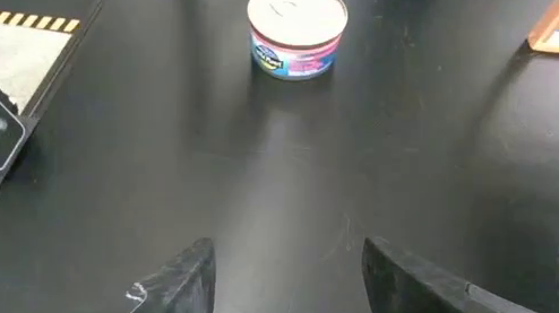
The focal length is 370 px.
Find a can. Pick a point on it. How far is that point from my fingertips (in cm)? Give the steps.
Where the fingertips would meet: at (298, 257), depth ≈ 10.9 cm
Can: at (299, 20), depth ≈ 31.3 cm
Ahead = object depth − fingertip depth = 31.3 − 10.9 = 20.4 cm
Right of the fingertips ≈ 2.1 cm
Down from the fingertips ≈ -16.6 cm
Total distance = √(ahead² + right² + down²) = √(20.4² + 2.1² + (-16.6)²) = 26.4 cm
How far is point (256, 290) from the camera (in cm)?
24.4
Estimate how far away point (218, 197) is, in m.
0.278
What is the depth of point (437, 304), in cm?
6.9
